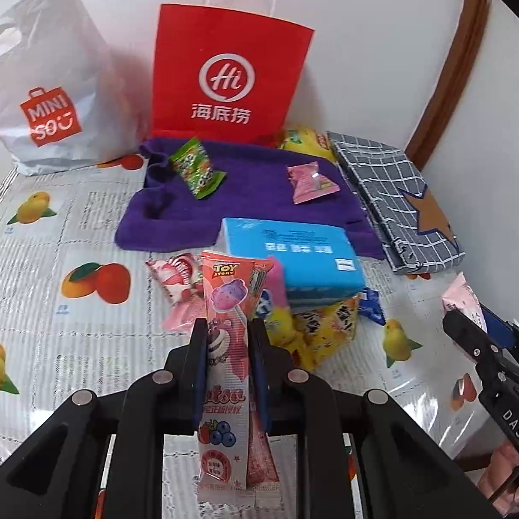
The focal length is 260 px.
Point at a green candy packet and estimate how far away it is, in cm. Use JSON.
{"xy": [196, 167], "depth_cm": 35.7}
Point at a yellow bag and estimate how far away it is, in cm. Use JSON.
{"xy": [302, 139], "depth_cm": 47.7}
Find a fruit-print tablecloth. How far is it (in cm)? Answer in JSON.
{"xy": [31, 304], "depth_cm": 23.1}
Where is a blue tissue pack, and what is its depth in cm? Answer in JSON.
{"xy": [297, 257], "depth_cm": 26.1}
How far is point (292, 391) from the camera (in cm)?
6.8
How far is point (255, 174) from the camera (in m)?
0.434
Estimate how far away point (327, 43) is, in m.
0.376
